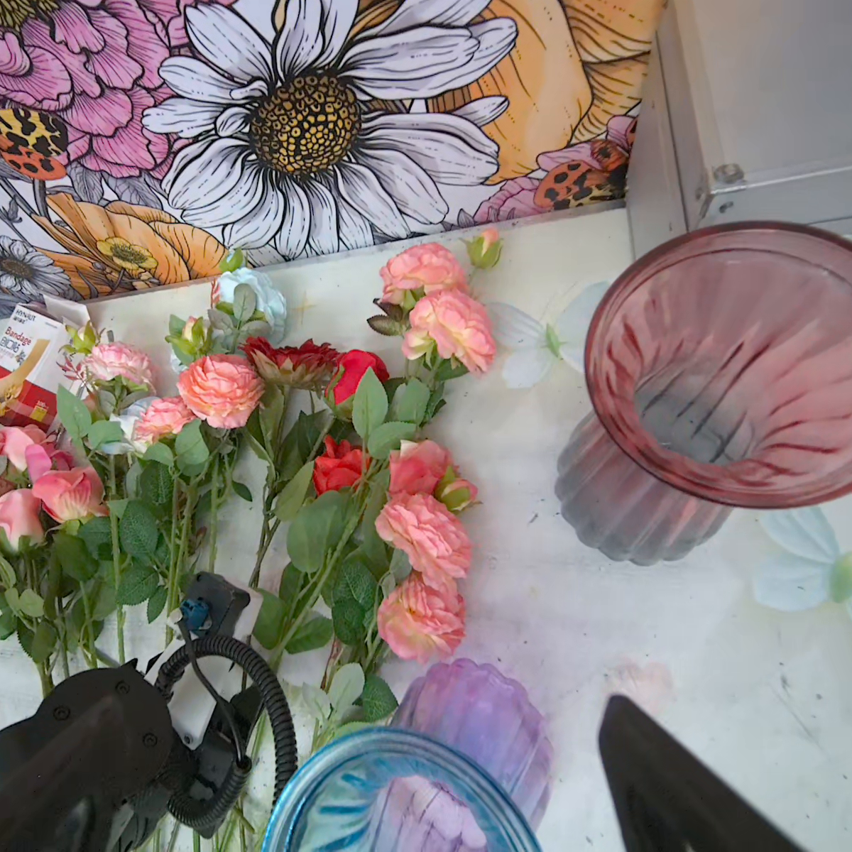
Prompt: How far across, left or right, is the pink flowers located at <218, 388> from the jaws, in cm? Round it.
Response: For the pink flowers located at <218, 388>: 13 centimeters left.

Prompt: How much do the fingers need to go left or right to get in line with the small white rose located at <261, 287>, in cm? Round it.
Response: About 10 centimeters left, I think.

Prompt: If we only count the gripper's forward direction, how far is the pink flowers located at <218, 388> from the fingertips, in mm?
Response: 324 millimeters along the approach axis.

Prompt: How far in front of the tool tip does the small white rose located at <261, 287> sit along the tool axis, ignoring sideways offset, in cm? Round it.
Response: 42 centimeters in the pointing direction.

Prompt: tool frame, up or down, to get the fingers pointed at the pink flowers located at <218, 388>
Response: In gripper coordinates, pointing straight at the pink flowers located at <218, 388> requires the gripper to move down.

